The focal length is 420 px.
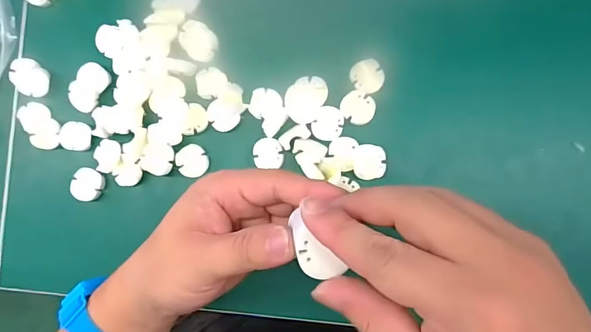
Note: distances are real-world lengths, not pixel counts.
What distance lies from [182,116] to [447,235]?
0.801 feet

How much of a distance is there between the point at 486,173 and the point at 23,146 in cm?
40.0

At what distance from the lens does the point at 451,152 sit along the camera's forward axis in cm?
35.1

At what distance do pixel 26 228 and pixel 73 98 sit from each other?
0.128m

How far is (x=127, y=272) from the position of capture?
10.08 inches

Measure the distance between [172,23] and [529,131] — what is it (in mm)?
309

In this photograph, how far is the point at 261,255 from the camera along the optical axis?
0.218 metres

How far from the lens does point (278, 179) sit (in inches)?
9.24

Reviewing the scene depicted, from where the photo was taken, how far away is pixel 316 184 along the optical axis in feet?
0.759

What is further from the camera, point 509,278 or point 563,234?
point 563,234

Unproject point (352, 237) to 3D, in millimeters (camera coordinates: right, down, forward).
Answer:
(23, 30, 180)

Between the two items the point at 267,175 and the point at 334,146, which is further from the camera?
the point at 334,146

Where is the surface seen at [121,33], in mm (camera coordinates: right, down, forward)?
(-152, -116, 358)

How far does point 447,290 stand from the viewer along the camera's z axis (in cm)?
15.9

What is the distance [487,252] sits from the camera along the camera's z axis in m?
0.166

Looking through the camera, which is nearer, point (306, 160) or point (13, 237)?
point (306, 160)

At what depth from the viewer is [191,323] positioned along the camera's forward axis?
45.8 centimetres

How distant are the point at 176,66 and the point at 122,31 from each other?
0.056 meters

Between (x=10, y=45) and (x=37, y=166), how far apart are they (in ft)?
0.379

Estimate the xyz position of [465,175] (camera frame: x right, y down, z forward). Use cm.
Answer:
(13.5, 0.8, 34.9)

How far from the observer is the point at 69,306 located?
271 mm

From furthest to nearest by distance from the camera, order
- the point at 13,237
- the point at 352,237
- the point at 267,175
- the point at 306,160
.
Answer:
the point at 13,237
the point at 306,160
the point at 267,175
the point at 352,237

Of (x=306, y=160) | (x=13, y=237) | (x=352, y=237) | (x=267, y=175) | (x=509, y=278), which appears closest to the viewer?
(x=509, y=278)
